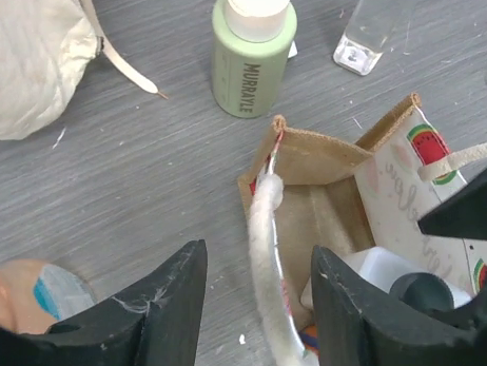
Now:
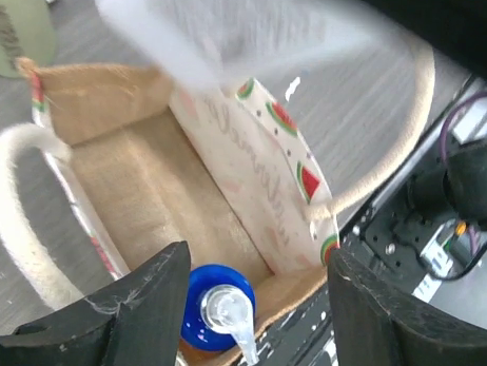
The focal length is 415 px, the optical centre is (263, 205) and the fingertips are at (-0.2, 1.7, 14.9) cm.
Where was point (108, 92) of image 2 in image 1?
[324, 159]
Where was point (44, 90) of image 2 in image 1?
[280, 143]
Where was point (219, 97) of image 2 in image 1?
[412, 178]
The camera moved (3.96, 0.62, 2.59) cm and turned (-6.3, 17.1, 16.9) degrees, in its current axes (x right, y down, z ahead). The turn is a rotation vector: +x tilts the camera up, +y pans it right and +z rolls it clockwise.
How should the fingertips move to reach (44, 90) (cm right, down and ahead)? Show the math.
Same point in image 1: (280, 143)
Lens distortion: small
Without the rotation = (280, 143) rotated by (6.3, -17.1, -16.9) degrees = (127, 109)
Shift in x = 127 - 44 = 83 px
Pixels from centre = 127 - 263 = -136 px
Depth = (focal length × move right - pixels from centre × move ahead) / shift = (415 × 3.96 - (-136) × 2.59) / 83 = (1643.4 - (-352.24)) / 83 = 1995.64 / 83 = 24.0 cm
Right of the camera = (x - centre x) × depth / focal length = (44 - 263) × 24.0 / 415 = -12.7 cm
Down from the camera = (y - centre y) × depth / focal length = (90 - 205) × 24.0 / 415 = -6.7 cm
From the fingertips = (right, down, depth) - fingertips = (-12.7, -6.7, 24.0) - (-0.2, 1.7, 14.9) = (-12.5, -8.4, 9.1) cm
Between the fingers? no
